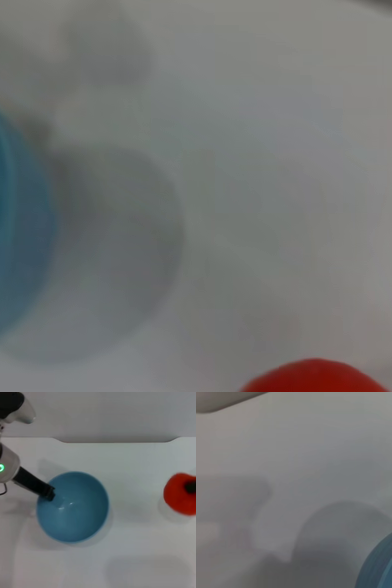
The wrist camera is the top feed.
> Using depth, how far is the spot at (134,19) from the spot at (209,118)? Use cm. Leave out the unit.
11.4
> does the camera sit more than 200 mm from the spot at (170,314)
yes
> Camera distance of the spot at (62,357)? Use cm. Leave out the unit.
36.3
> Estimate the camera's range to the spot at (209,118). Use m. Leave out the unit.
0.416
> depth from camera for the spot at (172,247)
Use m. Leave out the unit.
0.381
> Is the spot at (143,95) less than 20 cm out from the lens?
no
